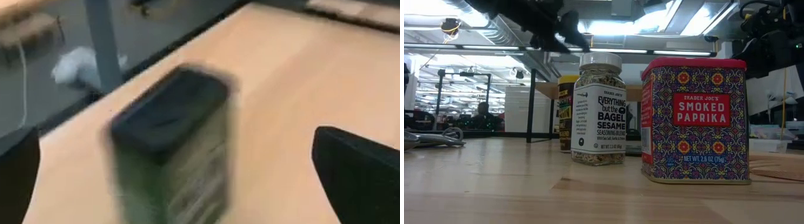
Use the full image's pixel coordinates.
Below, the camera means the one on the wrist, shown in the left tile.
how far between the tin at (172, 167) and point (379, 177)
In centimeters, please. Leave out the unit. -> 8.0
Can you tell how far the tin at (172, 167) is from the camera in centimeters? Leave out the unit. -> 15.3
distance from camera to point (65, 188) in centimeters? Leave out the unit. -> 24.1
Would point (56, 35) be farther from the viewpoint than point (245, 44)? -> Yes
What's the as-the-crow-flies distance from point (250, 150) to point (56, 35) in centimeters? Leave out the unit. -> 254.9
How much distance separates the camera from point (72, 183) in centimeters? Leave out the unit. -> 24.5
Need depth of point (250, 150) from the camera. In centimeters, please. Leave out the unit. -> 26.3
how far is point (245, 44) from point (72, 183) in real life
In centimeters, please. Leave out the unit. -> 20.9
